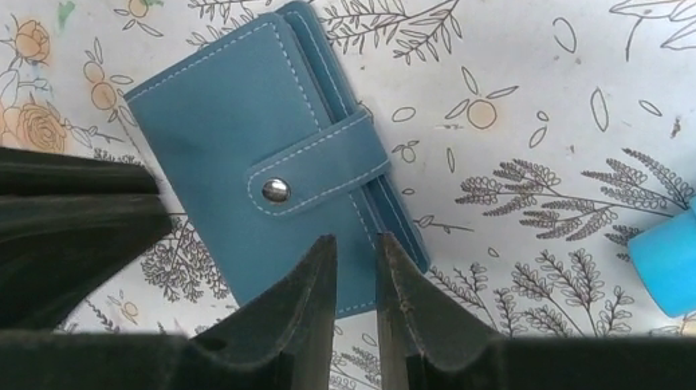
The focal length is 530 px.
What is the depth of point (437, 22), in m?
0.164
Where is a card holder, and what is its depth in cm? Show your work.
Position in the image: (268, 150)
Edges: (212, 44), (358, 312)
Apparent span = √((358 − 212)² + (312 − 44)²) = 305 px
Real span ≈ 10.4 cm
Distance from the camera = focal length × real span ÷ apparent span = 530 × 10.4 ÷ 305 = 18.1 cm
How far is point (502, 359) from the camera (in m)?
0.033
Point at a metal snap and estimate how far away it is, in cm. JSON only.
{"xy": [276, 190], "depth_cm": 17.5}
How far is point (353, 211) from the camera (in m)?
0.173
